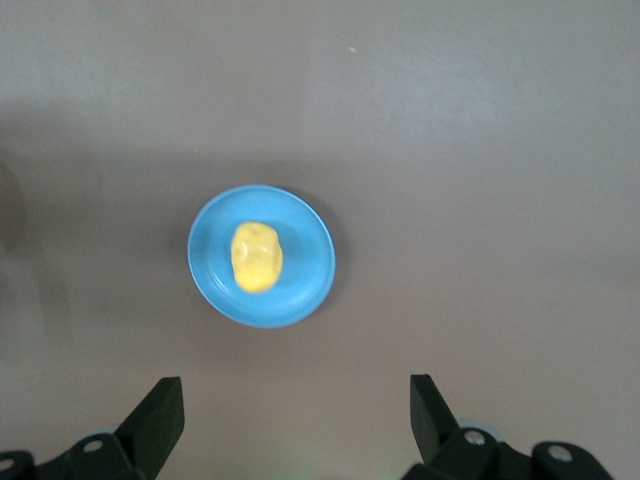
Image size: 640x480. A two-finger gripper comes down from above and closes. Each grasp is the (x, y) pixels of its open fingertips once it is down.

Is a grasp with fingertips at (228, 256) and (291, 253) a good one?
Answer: Yes

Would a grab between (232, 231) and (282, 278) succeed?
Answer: Yes

